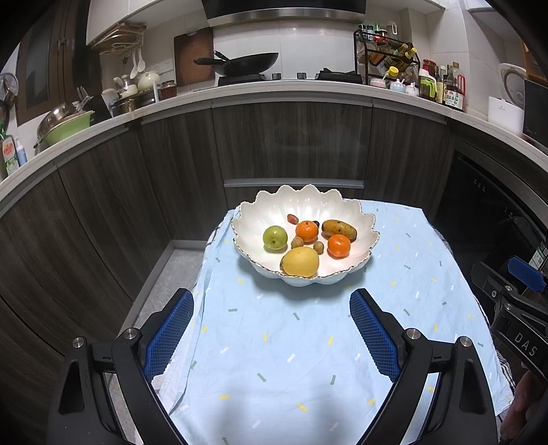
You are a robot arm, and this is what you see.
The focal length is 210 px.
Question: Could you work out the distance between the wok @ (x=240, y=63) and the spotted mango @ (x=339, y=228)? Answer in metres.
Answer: 0.819 m

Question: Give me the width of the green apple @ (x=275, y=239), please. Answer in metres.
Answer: 0.047 m

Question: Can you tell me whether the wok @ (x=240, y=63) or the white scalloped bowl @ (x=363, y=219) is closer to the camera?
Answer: the white scalloped bowl

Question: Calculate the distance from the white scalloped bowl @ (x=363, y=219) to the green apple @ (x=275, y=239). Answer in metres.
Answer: 0.192 m

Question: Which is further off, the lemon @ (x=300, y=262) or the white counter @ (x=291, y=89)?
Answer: the white counter

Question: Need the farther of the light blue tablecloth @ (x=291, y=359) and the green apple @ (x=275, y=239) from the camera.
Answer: the green apple

